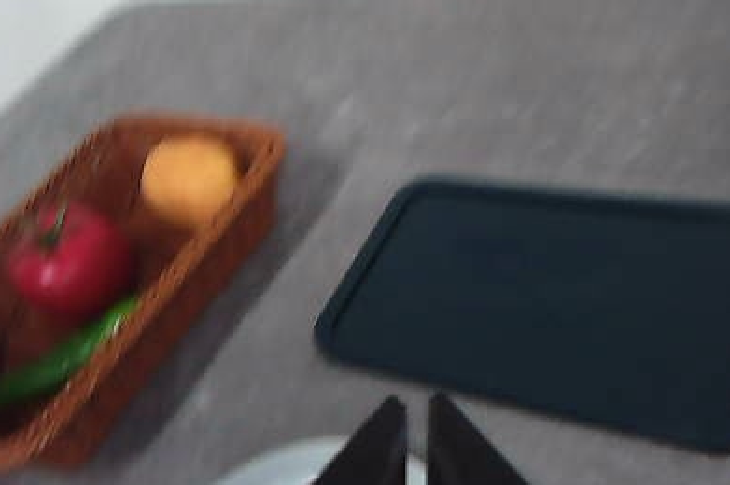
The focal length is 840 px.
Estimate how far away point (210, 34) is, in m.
0.886
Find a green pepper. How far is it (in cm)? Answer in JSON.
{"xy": [47, 374], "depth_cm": 52.5}
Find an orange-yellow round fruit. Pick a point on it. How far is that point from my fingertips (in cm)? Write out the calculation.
Where the fingertips would meet: at (419, 423), depth ≈ 12.3 cm
Orange-yellow round fruit: at (187, 178), depth ≈ 58.6 cm
Ahead = object depth − fingertip depth = 58.6 − 12.3 = 46.3 cm
Right of the fingertips ≈ -15.8 cm
Down from the fingertips ≈ -6.0 cm
Distance = √(ahead² + right² + down²) = √(46.3² + (-15.8)² + (-6.0)²) = 49.3 cm
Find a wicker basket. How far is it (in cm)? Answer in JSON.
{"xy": [183, 269], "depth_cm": 52.5}
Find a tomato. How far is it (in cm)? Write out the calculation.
Pixel: (71, 265)
Edge pixels: (44, 307), (106, 218)
Size in pixels = √((106 − 44)² + (307 − 218)²) = 108 px
Actual size ≈ 7.2 cm
Distance from the camera = focal length × actual size ÷ size in pixels = 840 × 7.2 ÷ 108 = 56.0 cm
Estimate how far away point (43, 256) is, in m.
0.560
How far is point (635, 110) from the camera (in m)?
0.595
